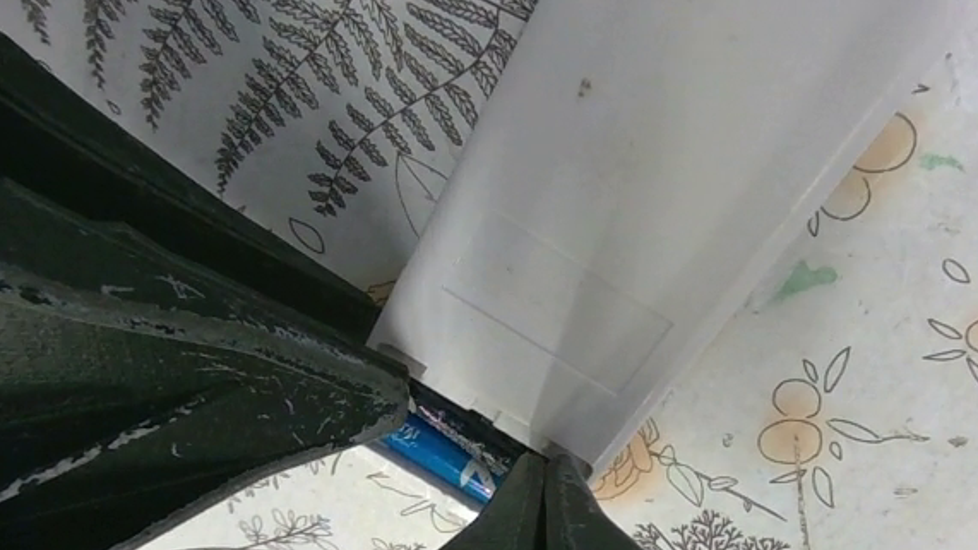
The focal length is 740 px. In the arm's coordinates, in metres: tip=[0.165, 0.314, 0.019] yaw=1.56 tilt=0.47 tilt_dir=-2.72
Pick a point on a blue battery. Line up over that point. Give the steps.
Blue battery: pixel (435, 448)
Going straight down, the gripper lands at: (560, 433)
Offset right in the picture: about -0.023 m
Offset up in the picture: about 0.002 m
Picture right, in the arm's axes = (cos(yaw), sin(yaw)) = (cos(1.56), sin(1.56)) = (0.011, 1.000)
Picture up, in the arm's axes = (-sin(yaw), cos(yaw)) = (-1.000, 0.011)
Move = offset right * picture right + offset up * picture up = -0.023 * (0.011, 1.000) + 0.002 * (-1.000, 0.011) = (-0.002, -0.023) m
Target = tip + move = (0.165, 0.314) + (-0.002, -0.023) = (0.163, 0.291) m
Distance to move = sqrt((-0.002)^2 + (-0.023)^2) = 0.023 m
Lined up already (within 0.02 m)? 0.023 >= 0.02, so no
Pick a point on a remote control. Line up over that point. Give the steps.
Remote control: pixel (620, 185)
Going straight down, the gripper lands at: (560, 433)
Offset right in the picture: about 0.014 m
Offset up in the picture: about 0.058 m
Picture right, in the arm's axes = (cos(yaw), sin(yaw)) = (cos(1.56), sin(1.56)) = (0.011, 1.000)
Picture up, in the arm's axes = (-sin(yaw), cos(yaw)) = (-1.000, 0.011)
Move = offset right * picture right + offset up * picture up = 0.014 * (0.011, 1.000) + 0.058 * (-1.000, 0.011) = (-0.058, 0.015) m
Target = tip + move = (0.165, 0.314) + (-0.058, 0.015) = (0.107, 0.329) m
Distance to move = sqrt((-0.058)^2 + 0.015^2) = 0.060 m
Lined up already (within 0.02 m)? 0.060 >= 0.02, so no
